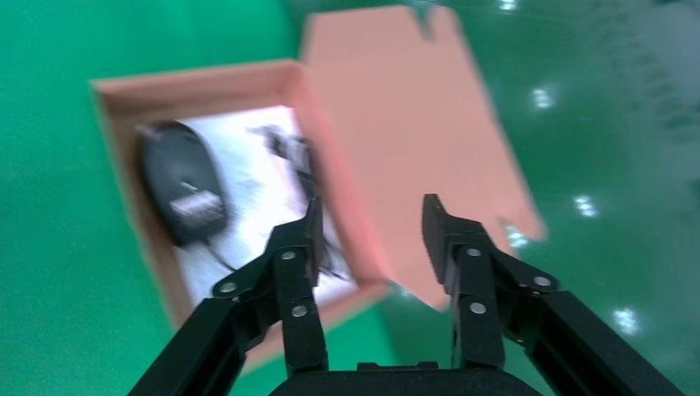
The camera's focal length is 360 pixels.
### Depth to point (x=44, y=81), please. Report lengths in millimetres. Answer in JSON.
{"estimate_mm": 320}

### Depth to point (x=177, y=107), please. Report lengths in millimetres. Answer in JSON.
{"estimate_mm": 372}

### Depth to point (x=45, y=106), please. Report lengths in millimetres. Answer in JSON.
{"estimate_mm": 316}

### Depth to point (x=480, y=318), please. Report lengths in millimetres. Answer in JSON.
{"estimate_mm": 91}

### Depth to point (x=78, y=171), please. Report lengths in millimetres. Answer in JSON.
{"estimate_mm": 318}

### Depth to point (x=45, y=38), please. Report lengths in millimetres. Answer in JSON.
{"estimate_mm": 330}

